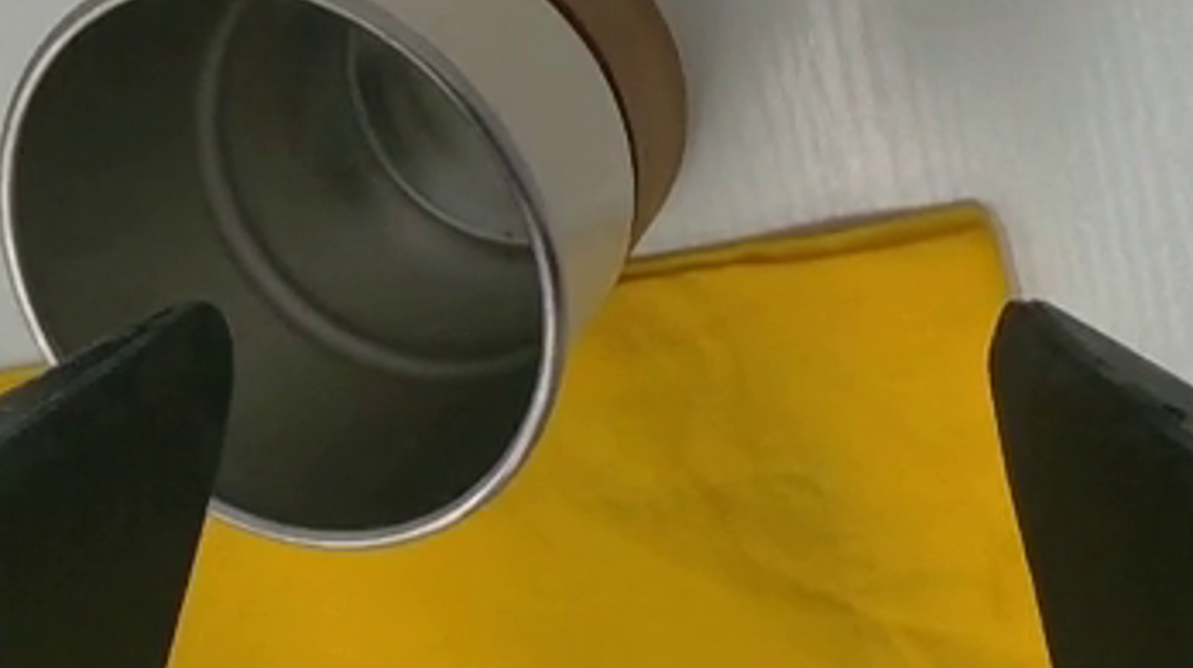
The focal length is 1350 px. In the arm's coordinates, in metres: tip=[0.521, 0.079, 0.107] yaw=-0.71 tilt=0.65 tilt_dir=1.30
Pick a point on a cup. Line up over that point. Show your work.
Cup: at (392, 142)
Spot straight below the gripper: (761, 126)
Offset right in the image ≈ -0.067 m
Offset up in the image ≈ -0.009 m
Image right, in the arm's axes = (cos(yaw), sin(yaw)) = (cos(-0.71), sin(-0.71)) = (0.758, -0.652)
Image up, in the arm's axes = (-sin(yaw), cos(yaw)) = (0.652, 0.758)
Move = offset right × image right + offset up × image up = -0.067 × (0.758, -0.652) + (-0.009) × (0.652, 0.758) = (-0.057, 0.037) m
New position = tip + move = (0.521, 0.079) + (-0.057, 0.037) = (0.464, 0.116) m
Distance to move = √((-0.057)² + 0.037²) = 0.068 m
Lined up already (within 0.02 m)? 0.068 ≥ 0.02, so no
